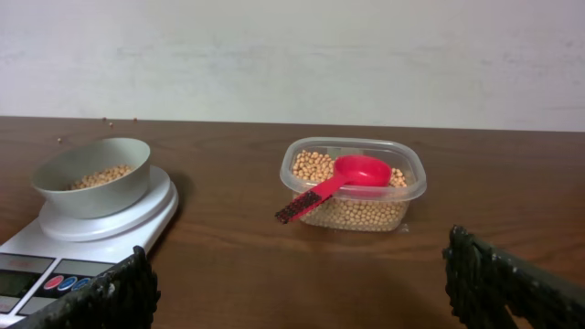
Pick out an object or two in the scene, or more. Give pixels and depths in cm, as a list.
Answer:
- scoop [338, 183]: 30.0 cm
- bowl [91, 178]: 36.8 cm

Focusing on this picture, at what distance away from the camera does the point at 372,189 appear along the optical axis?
0.297 metres

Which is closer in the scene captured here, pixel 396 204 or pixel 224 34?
pixel 396 204

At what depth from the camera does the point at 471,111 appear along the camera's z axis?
0.574 metres

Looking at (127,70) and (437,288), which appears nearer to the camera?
(437,288)

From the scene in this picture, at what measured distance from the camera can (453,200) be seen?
39.7 centimetres

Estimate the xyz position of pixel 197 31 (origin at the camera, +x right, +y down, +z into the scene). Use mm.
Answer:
(-173, -248, 556)

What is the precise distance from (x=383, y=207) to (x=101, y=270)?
0.945ft

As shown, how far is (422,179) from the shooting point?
1.034 ft

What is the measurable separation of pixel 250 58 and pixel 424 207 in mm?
405

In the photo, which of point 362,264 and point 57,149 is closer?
point 362,264

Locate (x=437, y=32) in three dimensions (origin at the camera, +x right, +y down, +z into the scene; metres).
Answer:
(0.257, -0.227, 0.512)

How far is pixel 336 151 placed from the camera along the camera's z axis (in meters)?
0.396

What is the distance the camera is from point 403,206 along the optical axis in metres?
0.319

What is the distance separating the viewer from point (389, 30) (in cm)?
51.9

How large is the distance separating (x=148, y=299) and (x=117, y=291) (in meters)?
0.016

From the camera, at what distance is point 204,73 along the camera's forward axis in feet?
1.951

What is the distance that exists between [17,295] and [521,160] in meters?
0.675
